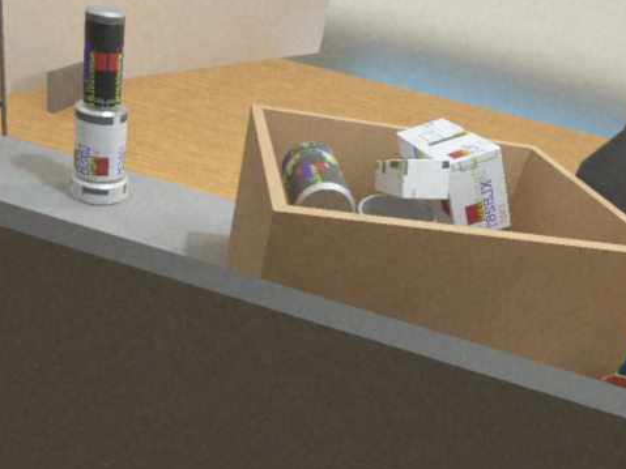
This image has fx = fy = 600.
Q1. How far back from the lens is the can @ (103, 56)? Roughly is fine.
A1. About 0.81 m from the camera.

Q2. What's the distance from my viewpoint to the box @ (413, 178)? Roughly is fine.
A2. It's roughly 0.58 m from the lens.

Q3. Tell which is farther away: pixel (408, 291) or pixel (62, 148).
A3. Pixel (62, 148).

Q4. The box @ (413, 178) is how far from the can @ (103, 56)? Roughly is fine.
A4. Roughly 0.48 m in a straight line.

Q5. Does pixel (118, 374) fall at a range of less than 0.6 m from the camera?
A5. Yes.

Q6. Tell me by how much pixel (96, 84) is farther from the camera than pixel (494, 200). Roughly is fine.
A6. Roughly 0.18 m farther from the camera.

